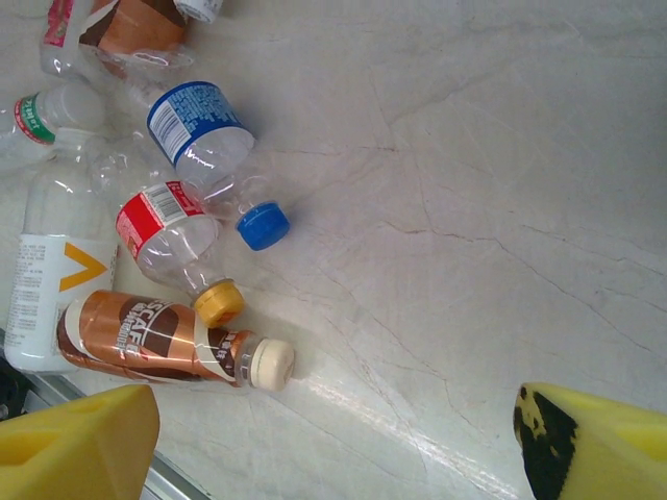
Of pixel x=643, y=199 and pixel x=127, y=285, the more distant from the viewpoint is pixel x=127, y=285.
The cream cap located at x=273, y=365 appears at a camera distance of 25 cm.
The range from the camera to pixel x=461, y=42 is 24 cm.
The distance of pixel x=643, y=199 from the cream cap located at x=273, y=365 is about 22 cm.
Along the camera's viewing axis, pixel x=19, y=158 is 40 cm out.
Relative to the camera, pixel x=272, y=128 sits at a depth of 29 cm.
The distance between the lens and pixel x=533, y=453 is 9 cm.
